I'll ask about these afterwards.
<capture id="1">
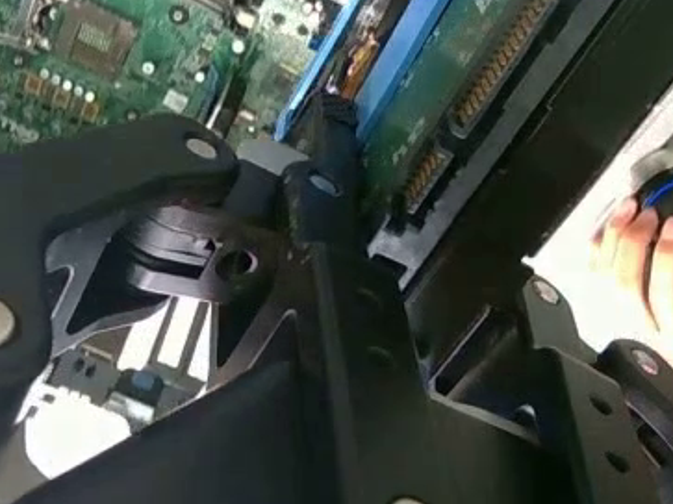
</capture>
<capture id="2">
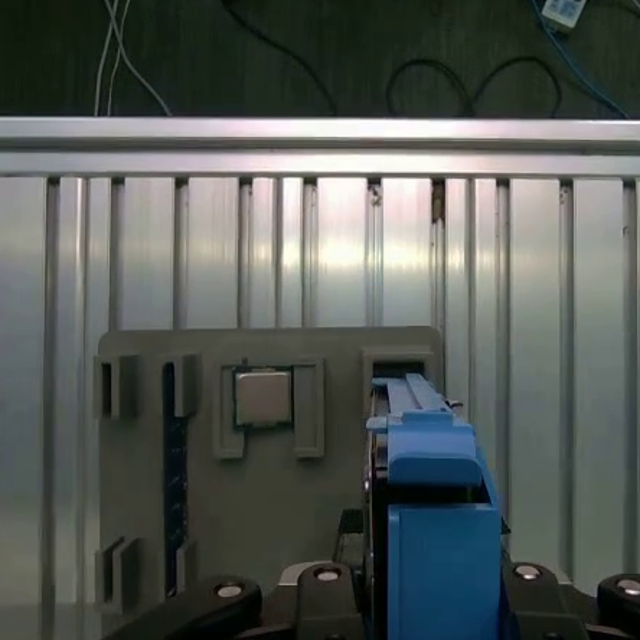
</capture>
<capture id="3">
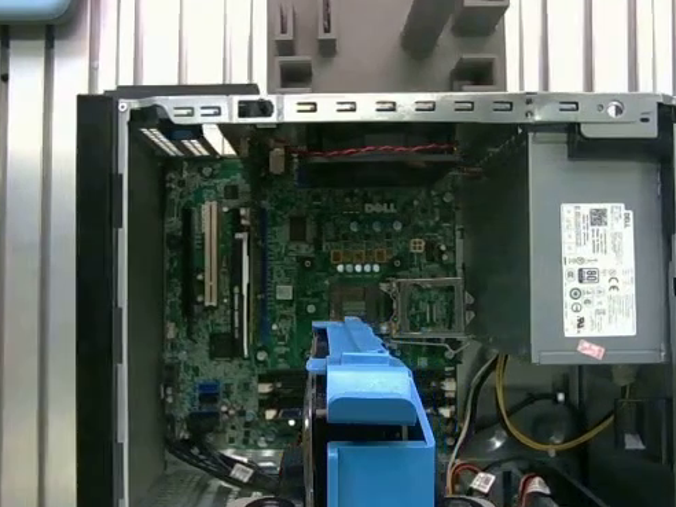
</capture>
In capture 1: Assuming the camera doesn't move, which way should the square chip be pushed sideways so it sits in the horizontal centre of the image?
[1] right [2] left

1

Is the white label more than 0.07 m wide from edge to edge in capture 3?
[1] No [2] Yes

1

